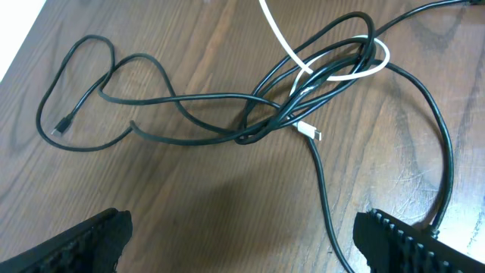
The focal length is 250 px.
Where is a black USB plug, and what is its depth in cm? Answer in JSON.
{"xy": [63, 125], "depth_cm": 31.4}
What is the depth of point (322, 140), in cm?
22.7
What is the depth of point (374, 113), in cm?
22.2
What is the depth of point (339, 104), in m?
0.232
